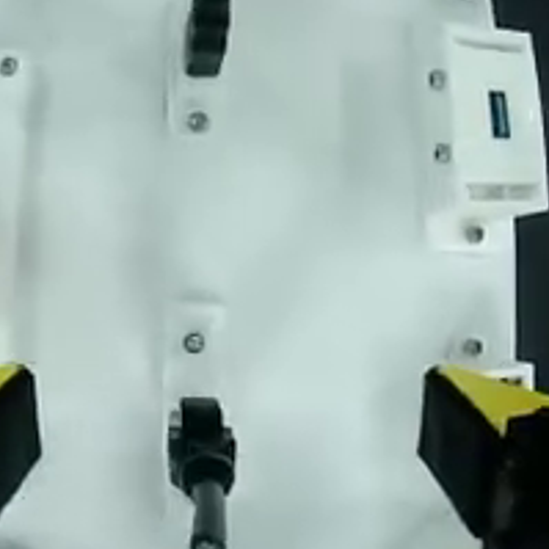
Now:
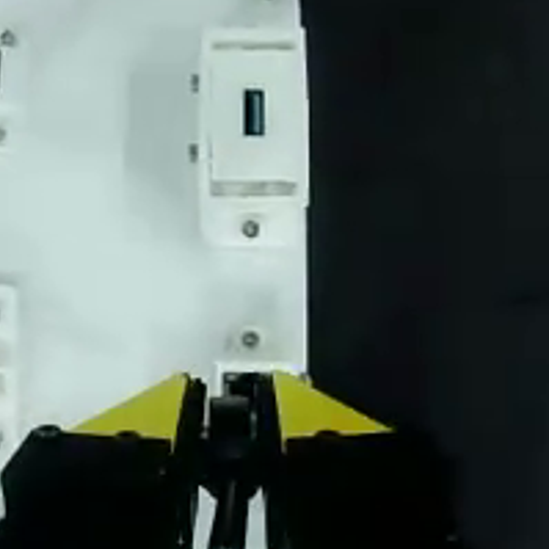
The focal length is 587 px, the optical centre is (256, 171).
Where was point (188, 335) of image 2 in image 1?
[410, 344]
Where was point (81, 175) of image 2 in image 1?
[298, 172]
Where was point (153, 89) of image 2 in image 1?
[368, 83]
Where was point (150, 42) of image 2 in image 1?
[360, 33]
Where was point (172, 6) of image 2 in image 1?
out of view
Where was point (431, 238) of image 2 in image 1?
out of view
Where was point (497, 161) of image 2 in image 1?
out of view
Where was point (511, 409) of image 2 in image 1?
out of view
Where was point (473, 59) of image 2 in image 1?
out of view
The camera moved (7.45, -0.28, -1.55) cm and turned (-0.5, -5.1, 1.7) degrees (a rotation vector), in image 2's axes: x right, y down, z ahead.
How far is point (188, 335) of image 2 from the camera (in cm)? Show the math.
Same point in image 1: (410, 344)
Lens distortion: too large to triangulate
Depth ≈ 15.8 cm
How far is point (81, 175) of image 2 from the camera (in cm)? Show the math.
Same point in image 1: (298, 172)
Lens distortion: small
Without the rotation = (298, 172) rotated by (0.5, 5.1, -1.7) degrees = (351, 165)
Shift in x = 351 - 81 = 270 px
Pixels from centre = 351 - 256 = 95 px
Depth = (focal length × move right - pixels from centre × move ahead) / shift = (587 × 7.45 - 95 × (-1.55)) / 270 = (4373.15 - (-147.25)) / 270 = 4520.4 / 270 = 16.7 cm
